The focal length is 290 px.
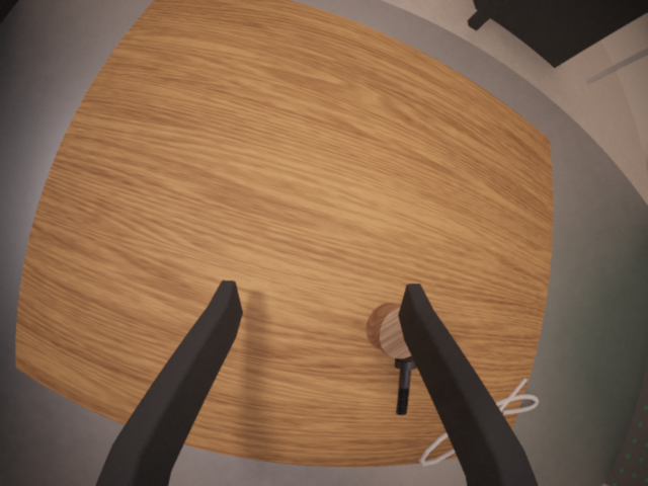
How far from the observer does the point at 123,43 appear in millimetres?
148

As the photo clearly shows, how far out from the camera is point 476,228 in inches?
8.10

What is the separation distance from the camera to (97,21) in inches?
5.58

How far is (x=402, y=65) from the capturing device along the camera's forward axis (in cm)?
20.5

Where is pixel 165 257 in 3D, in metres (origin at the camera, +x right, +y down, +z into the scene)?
(-0.092, 0.009, 0.149)

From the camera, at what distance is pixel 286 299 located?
0.165 meters

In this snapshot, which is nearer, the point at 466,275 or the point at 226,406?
the point at 226,406

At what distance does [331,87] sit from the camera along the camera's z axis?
18.6 cm

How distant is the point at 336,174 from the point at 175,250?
4.29 inches

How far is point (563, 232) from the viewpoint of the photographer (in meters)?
0.244

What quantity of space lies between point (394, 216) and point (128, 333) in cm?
18.6

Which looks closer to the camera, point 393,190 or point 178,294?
point 178,294

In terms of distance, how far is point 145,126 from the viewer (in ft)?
0.496

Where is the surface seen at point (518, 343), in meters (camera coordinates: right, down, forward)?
(0.178, 0.092, 0.211)

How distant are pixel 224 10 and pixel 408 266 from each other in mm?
248

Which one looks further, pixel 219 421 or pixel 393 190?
pixel 393 190

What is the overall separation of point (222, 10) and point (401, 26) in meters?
0.163
